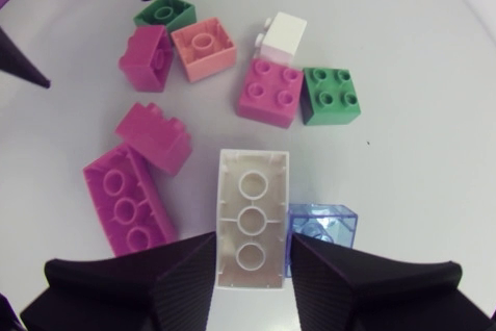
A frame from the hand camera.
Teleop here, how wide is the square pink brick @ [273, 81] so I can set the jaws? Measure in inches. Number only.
1.2

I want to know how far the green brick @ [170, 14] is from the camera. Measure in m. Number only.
0.123

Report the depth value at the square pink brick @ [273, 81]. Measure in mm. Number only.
124

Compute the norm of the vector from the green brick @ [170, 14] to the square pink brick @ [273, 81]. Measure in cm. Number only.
8.7

